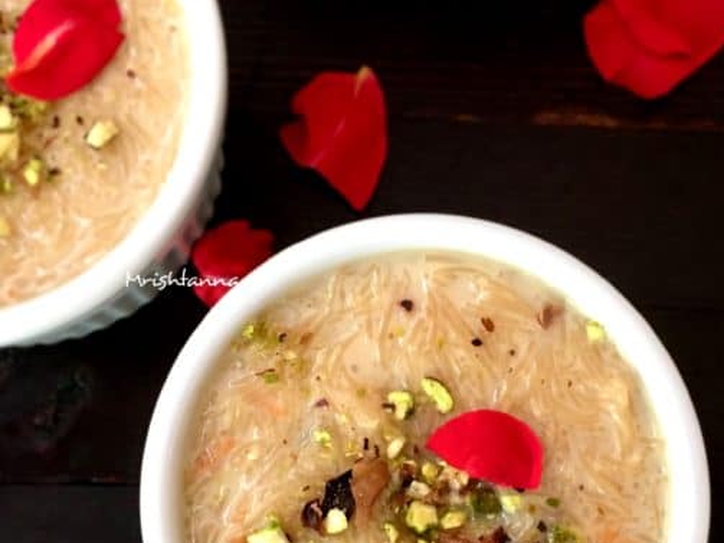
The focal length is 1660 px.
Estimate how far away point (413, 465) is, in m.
0.266
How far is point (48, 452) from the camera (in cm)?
31.2
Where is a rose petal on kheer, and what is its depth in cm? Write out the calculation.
Location: (491, 448)
Edge pixels: (435, 431), (543, 464)
Size in pixels = √((543 - 435)² + (464 - 431)²) = 113 px
True size ≈ 1.8 cm
Depth = focal length · true size / size in pixels = 1660 · 1.8 / 113 = 26.4 cm
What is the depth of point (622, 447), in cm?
27.2
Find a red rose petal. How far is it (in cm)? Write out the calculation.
Location: (341, 131)
Edge pixels: (330, 72), (356, 209)
Size in pixels = √((356 - 330)² + (209 - 72)²) = 139 px
True size ≈ 2.6 cm
Depth = focal length · true size / size in pixels = 1660 · 2.6 / 139 = 31.1 cm
